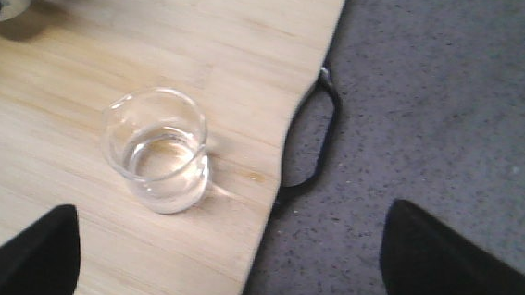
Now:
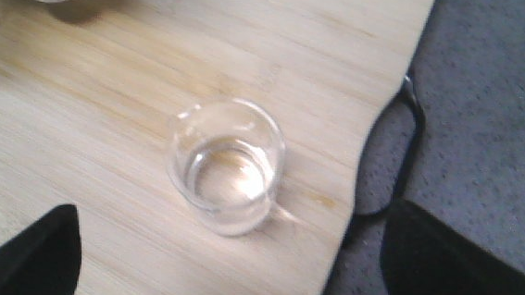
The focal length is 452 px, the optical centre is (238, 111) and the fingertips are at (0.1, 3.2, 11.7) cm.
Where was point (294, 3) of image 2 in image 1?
[222, 11]
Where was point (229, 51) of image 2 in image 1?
[164, 55]
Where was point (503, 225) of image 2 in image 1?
[413, 185]
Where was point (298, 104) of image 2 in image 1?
[228, 96]
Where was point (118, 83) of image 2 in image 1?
[61, 90]
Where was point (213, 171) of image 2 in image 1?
[152, 158]
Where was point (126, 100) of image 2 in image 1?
[71, 104]
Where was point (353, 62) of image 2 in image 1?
[275, 58]
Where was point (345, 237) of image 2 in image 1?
[274, 205]
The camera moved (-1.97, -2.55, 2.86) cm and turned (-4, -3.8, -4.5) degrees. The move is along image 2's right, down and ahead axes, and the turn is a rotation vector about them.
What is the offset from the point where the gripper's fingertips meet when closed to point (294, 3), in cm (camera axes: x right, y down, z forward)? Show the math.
Match in image 1: (222, 11)
Lens distortion: small
Without the rotation = (222, 11) rotated by (4, 3.8, 4.5) degrees = (261, -22)
Shift in x = 261 − 294 = -33 px
Pixels from centre = 261 − 238 = 23 px
Depth = (focal length × move right − pixels from centre × move ahead) ÷ shift = (452 × (-1.97) − 23 × 2.86) ÷ (-33) = (-890.44 − 65.78) ÷ (-33) = -956.22 ÷ (-33) = 29.0 cm
Right of the camera = (x − centre x) × depth ÷ focal length = (294 − 238) × 29.0 ÷ 452 = 3.6 cm
Down from the camera = (y − centre y) × depth ÷ focal length = (3 − 111) × 29.0 ÷ 452 = -6.9 cm
From the fingertips = (right, down, depth) − fingertips = (3.6, -6.9, 29.0) − (0.1, 3.2, 11.7) = (3.5, -10.1, 17.3) cm
Between the fingers? no
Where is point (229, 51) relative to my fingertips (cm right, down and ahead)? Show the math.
Match in image 1: (164, 55)
Lens distortion: small
Without the rotation = (164, 55) rotated by (4, 3.8, 4.5) degrees = (200, 19)
Shift in y = 19 − 51 = -32 px
Pixels from centre = 19 − 111 = -92 px
Depth = (focal length × move down − pixels from centre × move ahead) ÷ shift = (452 × (-2.55) − (-92) × 2.86) ÷ (-32) = (-1152.6 − (-263.12)) ÷ (-32) = -889.48 ÷ (-32) = 27.8 cm
Right of the camera = (x − centre x) × depth ÷ focal length = (229 − 238) × 27.8 ÷ 452 = -0.6 cm
Down from the camera = (y − centre y) × depth ÷ focal length = (51 − 111) × 27.8 ÷ 452 = -3.7 cm
From the fingertips = (right, down, depth) − fingertips = (-0.6, -3.7, 27.8) − (0.1, 3.2, 11.7) = (-0.7, -6.9, 16.1) cm
Between the fingers? no
